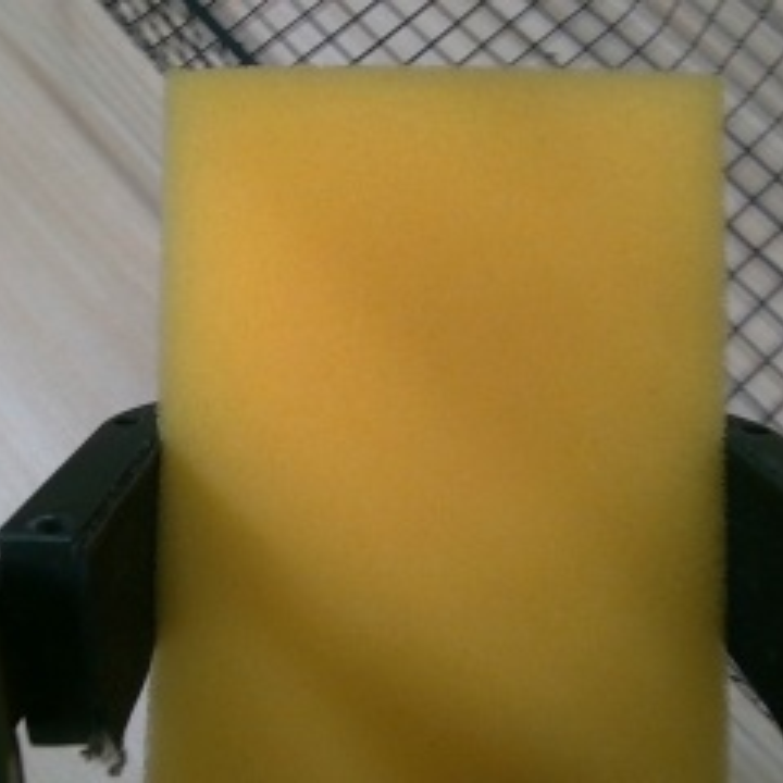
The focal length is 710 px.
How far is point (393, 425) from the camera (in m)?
0.08
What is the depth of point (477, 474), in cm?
7.9
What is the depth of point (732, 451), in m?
0.08
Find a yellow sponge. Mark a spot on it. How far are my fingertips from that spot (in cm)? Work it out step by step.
Where the fingertips would meet: pixel (413, 432), depth ≈ 11.2 cm
Yellow sponge: pixel (442, 582), depth ≈ 7.9 cm
Forward = object depth - fingertip depth = 7.9 - 11.2 = -3.3 cm
Right of the fingertips ≈ 0.1 cm
Down from the fingertips ≈ 1.5 cm
Distance = √(forward² + right² + down²) = √((-3.3)² + 0.1² + 1.5²) = 3.6 cm
